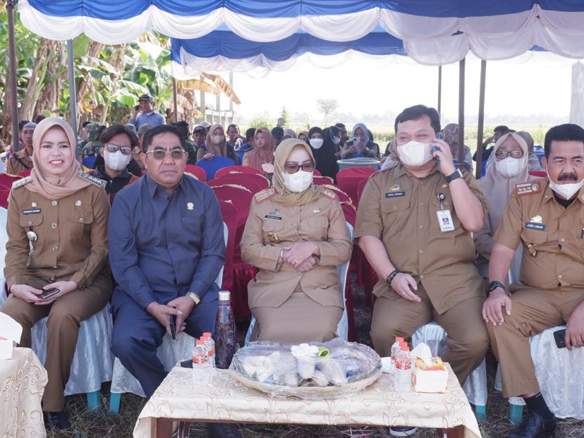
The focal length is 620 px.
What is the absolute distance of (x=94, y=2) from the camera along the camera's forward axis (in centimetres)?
803

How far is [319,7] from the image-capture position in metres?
8.71

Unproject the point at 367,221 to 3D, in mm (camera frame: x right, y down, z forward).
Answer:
(421, 12, 3466)

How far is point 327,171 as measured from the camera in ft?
33.4

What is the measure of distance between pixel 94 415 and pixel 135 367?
0.52 m

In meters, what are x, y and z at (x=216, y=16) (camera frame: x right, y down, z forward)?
(-1.05, -2.80, 8.64)

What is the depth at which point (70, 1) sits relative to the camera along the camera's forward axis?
7787mm

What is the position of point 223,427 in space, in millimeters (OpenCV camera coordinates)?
(-324, 982, 2922)

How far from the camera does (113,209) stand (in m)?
3.40

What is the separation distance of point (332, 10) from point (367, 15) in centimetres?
49

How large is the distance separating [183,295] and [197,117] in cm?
2007

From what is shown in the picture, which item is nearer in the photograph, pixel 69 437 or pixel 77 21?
pixel 69 437

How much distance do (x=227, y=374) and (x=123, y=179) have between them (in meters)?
2.61

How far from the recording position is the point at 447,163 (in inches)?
126

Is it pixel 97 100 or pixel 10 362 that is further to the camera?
pixel 97 100

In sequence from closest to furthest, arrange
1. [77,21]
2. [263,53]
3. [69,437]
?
[69,437] < [77,21] < [263,53]

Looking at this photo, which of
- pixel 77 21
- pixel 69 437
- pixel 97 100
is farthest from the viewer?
pixel 97 100

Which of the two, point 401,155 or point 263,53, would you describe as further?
point 263,53

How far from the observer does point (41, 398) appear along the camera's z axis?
276 cm

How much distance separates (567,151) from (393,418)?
73.2 inches

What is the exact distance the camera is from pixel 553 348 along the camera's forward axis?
3.10m

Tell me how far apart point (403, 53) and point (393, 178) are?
35.0 ft

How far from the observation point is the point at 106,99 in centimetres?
1697
